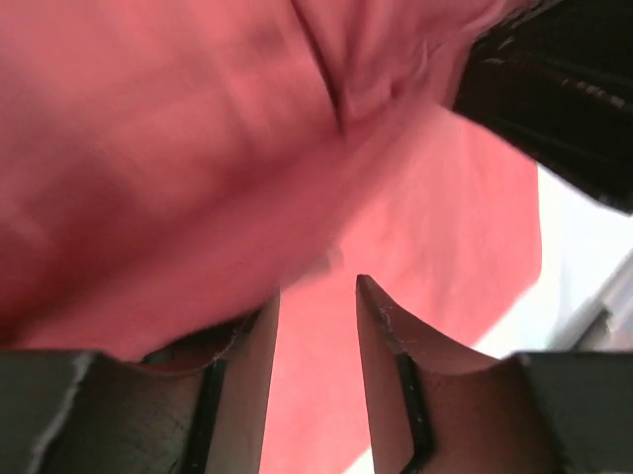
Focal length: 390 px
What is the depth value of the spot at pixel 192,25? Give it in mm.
Roughly 104 millimetres from the viewpoint.
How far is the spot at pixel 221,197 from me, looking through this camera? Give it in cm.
Maybe 12.9 centimetres.
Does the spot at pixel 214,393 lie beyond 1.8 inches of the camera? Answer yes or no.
yes
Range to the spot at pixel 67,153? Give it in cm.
It's about 10.1 centimetres away.
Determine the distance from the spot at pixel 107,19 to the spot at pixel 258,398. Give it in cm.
Just about 10.3 centimetres.
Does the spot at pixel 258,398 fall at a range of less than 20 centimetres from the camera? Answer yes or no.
yes
